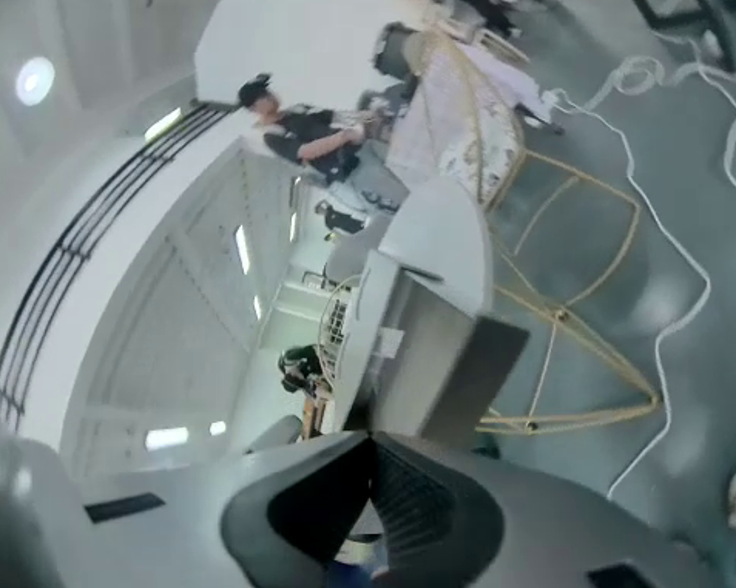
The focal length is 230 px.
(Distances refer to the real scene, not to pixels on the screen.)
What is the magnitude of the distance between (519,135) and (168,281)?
3297 mm

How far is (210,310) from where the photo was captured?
360.4 centimetres

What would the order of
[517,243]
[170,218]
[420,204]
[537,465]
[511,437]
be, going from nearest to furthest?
[420,204]
[537,465]
[511,437]
[517,243]
[170,218]

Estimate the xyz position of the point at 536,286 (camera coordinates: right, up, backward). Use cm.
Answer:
(69.1, 4.6, -83.6)

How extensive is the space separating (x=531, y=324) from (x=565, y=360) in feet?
0.709

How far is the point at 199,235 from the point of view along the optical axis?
2.764 metres

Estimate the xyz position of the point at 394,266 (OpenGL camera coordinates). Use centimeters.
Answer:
(2.5, 2.7, -22.3)

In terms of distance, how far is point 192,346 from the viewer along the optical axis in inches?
124.40

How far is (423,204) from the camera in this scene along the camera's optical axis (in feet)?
1.115

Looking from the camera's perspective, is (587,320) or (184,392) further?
(184,392)

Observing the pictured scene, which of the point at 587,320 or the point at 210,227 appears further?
the point at 210,227

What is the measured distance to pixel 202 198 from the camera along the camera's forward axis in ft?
8.469

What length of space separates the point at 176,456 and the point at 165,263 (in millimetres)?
3337

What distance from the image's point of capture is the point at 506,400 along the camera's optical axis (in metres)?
0.774

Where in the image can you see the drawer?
(448, 361)

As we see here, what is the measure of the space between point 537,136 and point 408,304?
1.349 metres

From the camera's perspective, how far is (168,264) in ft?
7.360

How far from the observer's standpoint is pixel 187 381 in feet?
10.204
